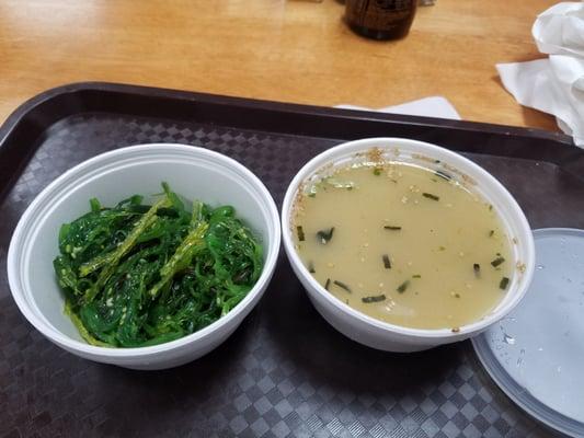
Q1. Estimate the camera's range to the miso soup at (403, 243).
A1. 312 mm

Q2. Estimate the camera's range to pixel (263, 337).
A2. 311 mm

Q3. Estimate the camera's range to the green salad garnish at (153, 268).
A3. 304 mm

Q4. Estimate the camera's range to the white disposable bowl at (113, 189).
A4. 326 mm

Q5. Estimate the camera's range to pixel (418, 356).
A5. 307 mm

